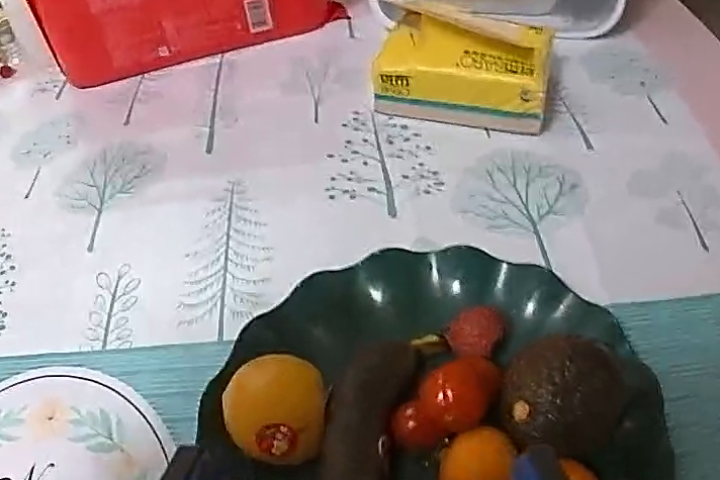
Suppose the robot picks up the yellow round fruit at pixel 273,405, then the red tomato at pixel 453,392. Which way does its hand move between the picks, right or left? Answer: Right.
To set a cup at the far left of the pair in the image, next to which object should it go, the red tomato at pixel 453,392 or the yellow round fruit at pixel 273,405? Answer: The yellow round fruit.
